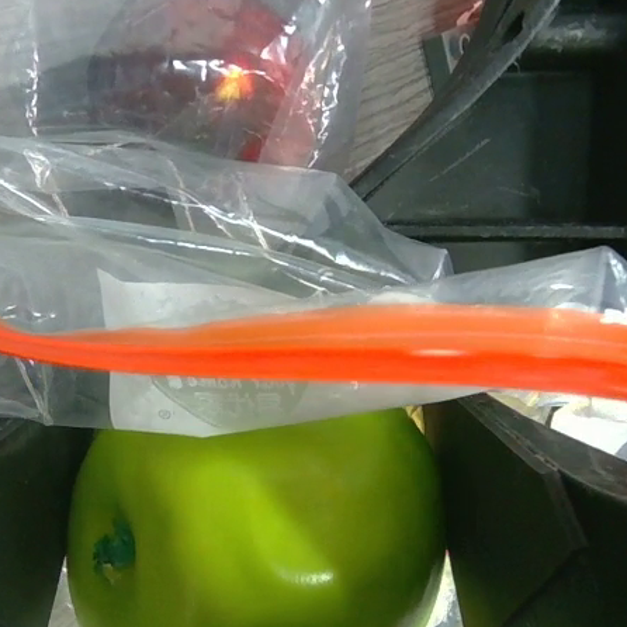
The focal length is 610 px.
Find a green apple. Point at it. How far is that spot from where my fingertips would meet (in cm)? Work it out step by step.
Where the fingertips would meet: pixel (252, 384), depth ≈ 14.9 cm
Green apple: pixel (255, 536), depth ≈ 9.0 cm
Forward = object depth - fingertip depth = 9.0 - 14.9 = -5.9 cm
Right of the fingertips ≈ 0.2 cm
Down from the fingertips ≈ 1.5 cm
Total distance = √(forward² + right² + down²) = √((-5.9)² + 0.2² + 1.5²) = 6.1 cm
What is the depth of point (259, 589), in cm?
8.8
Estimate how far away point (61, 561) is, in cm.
12.6
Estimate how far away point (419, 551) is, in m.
0.101
